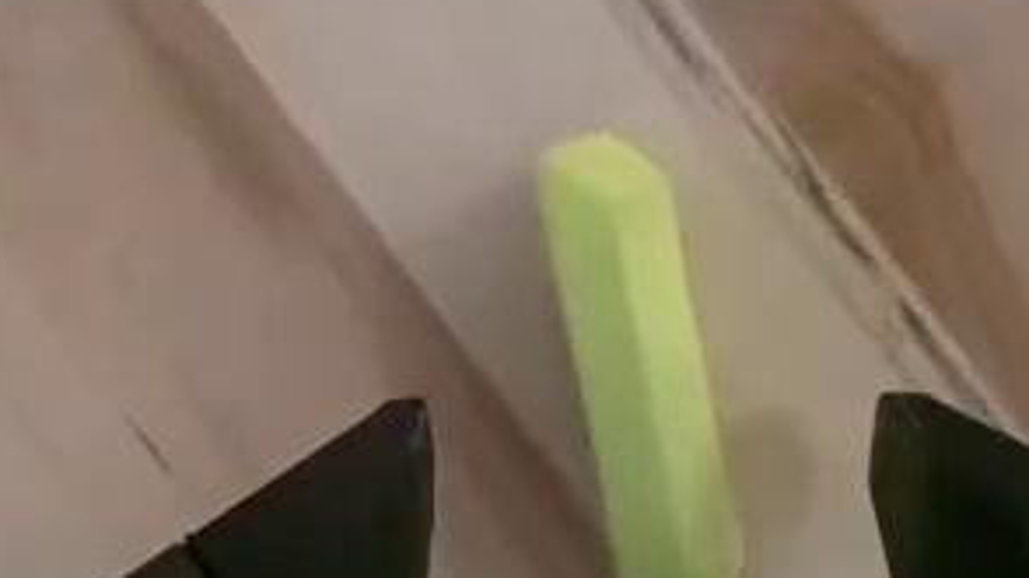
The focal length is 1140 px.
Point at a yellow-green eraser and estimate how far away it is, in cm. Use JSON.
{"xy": [642, 387], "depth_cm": 11.3}
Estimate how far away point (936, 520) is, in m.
0.092
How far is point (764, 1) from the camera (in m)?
0.116
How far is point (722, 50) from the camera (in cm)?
11.8
